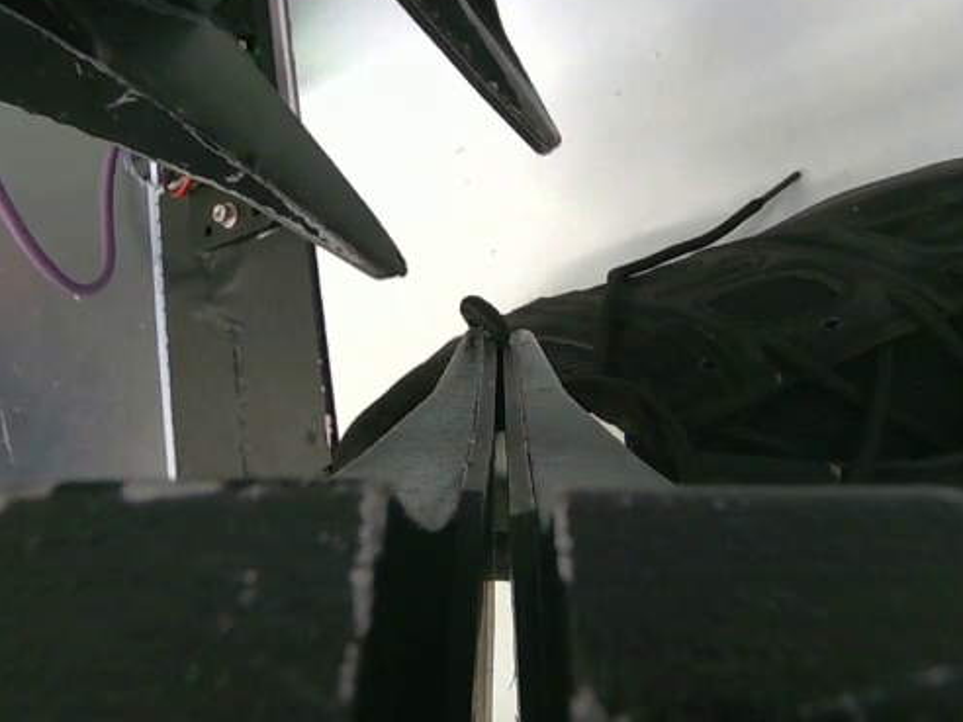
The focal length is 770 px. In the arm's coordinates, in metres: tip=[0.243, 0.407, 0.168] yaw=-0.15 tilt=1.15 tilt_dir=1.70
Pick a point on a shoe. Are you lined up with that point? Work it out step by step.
Shoe: pixel (918, 331)
Where the gripper would land, going straight down: (610, 355)
Offset right in the picture ≈ 0.068 m
Offset up in the picture ≈ 0.003 m
Picture right, in the arm's axes = (cos(yaw), sin(yaw)) = (cos(-0.15), sin(-0.15)) = (0.989, -0.149)
Picture up, in the arm's axes = (-sin(yaw), cos(yaw)) = (0.149, 0.989)
Move = offset right × picture right + offset up × picture up = 0.068 × (0.989, -0.149) + 0.003 × (0.149, 0.989) = (0.068, -0.007) m
New position = tip + move = (0.243, 0.407) + (0.068, -0.007) = (0.311, 0.400) m
Distance to move = √(0.068² + (-0.007)²) = 0.068 m
Lined up (within 0.02 m)? 0.068 ≥ 0.02, so no
